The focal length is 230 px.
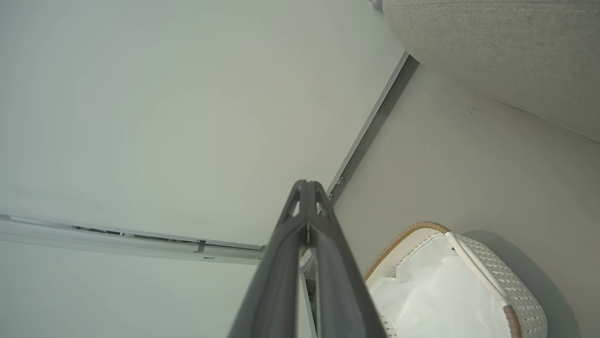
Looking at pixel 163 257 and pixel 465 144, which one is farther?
pixel 163 257

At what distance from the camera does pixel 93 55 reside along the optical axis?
0.537m

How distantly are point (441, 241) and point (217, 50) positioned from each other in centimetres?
66.5

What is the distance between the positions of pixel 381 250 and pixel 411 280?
0.629ft

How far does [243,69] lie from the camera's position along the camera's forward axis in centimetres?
62.0

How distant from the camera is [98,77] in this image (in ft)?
1.849

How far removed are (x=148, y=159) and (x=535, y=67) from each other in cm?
85.1

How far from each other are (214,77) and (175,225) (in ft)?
1.924

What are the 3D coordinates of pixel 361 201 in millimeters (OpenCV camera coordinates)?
(220, 116, 812)

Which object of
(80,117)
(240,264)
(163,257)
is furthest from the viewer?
(240,264)

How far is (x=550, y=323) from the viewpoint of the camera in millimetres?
314

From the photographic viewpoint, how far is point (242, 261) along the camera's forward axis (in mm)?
880

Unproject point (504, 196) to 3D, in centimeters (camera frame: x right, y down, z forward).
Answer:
(38.3, 5.4, 41.9)

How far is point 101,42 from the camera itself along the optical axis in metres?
0.526

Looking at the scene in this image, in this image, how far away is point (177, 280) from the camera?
0.734 meters

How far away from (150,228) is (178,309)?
0.343 meters

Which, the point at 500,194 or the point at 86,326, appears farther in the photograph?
the point at 86,326

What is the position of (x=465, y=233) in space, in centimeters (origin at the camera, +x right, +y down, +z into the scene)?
(34.4, 13.5, 46.8)

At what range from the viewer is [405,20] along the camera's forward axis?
313 millimetres

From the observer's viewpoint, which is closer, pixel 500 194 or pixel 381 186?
pixel 500 194

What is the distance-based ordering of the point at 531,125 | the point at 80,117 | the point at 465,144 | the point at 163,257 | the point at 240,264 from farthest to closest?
the point at 240,264, the point at 163,257, the point at 80,117, the point at 465,144, the point at 531,125

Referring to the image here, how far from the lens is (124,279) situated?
0.675 meters

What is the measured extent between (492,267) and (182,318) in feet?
2.488
